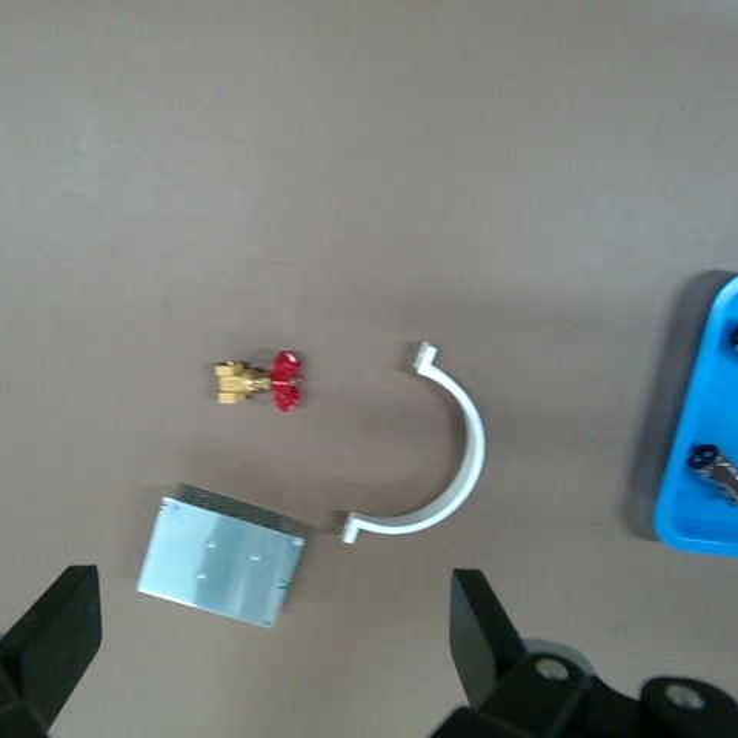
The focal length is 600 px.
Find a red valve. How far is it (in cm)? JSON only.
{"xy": [285, 377], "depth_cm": 50.0}
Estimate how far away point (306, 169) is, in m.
0.505
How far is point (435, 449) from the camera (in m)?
0.561
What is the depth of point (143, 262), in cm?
51.8
